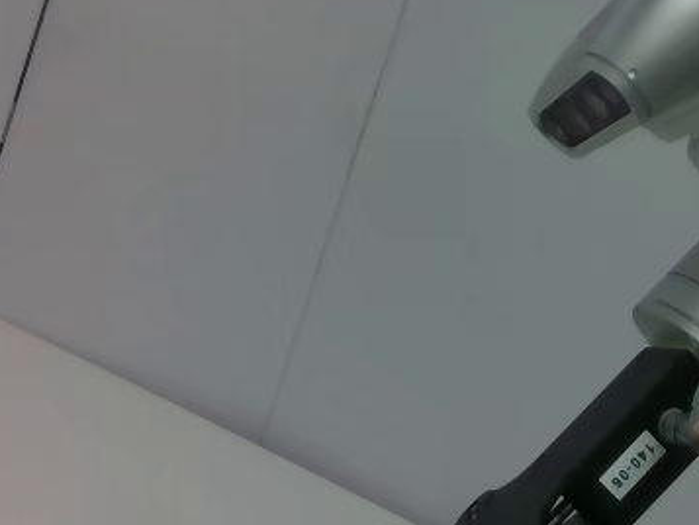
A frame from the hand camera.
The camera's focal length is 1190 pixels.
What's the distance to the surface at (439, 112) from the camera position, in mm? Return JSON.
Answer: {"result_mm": 1009}
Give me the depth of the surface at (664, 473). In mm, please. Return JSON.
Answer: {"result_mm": 430}
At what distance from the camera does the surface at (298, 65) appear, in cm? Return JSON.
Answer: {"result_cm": 108.6}
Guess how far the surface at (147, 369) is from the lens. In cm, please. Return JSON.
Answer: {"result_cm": 113.2}
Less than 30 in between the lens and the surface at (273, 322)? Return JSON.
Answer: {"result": false}
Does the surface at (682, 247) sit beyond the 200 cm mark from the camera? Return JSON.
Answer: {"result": false}
